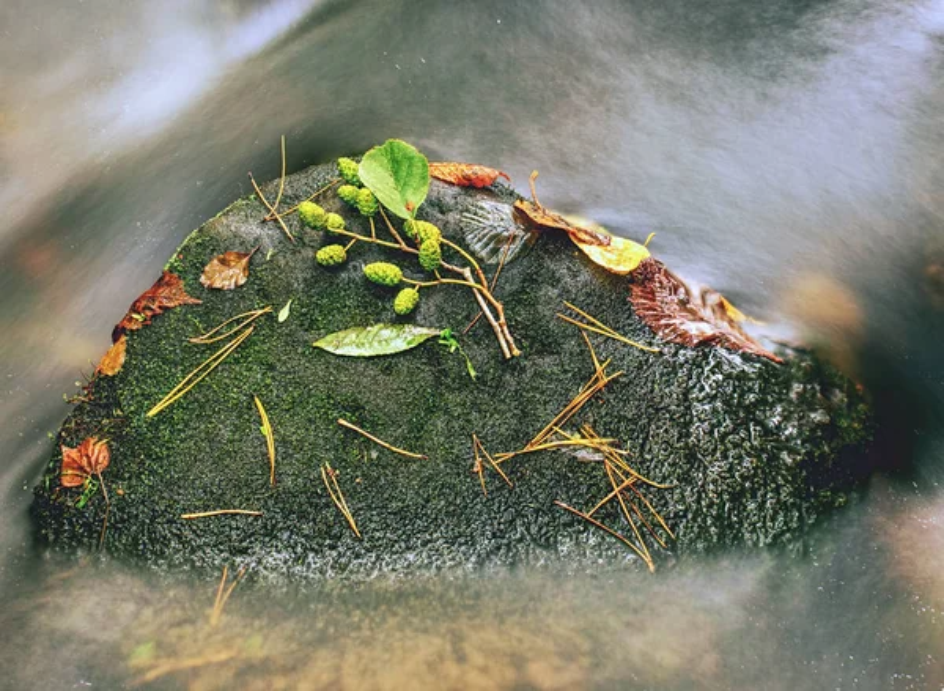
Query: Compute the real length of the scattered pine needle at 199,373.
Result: 2.5 inches
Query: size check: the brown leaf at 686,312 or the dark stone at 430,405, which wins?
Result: the dark stone
